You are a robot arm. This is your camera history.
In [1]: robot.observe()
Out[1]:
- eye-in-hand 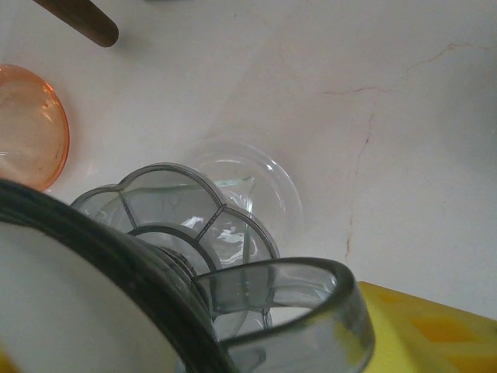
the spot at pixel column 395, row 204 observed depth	8.3 inches
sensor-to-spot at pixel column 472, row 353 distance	2.3 inches
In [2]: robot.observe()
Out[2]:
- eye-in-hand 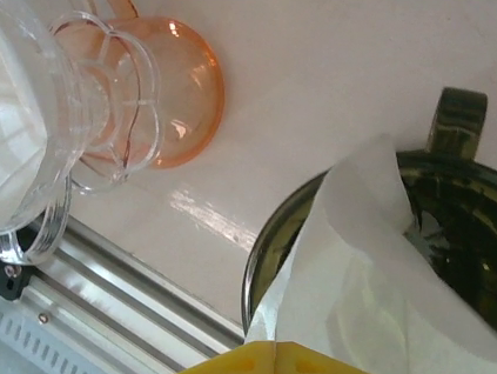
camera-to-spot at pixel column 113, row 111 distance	9.9 inches
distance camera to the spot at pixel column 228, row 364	3.1 inches
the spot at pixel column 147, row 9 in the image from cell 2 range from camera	13.3 inches
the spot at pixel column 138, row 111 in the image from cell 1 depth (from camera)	9.2 inches
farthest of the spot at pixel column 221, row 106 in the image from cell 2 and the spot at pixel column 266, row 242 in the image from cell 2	The spot at pixel column 221, row 106 in the image from cell 2
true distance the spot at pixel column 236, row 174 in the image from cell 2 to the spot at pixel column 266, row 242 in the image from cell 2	7.2 inches
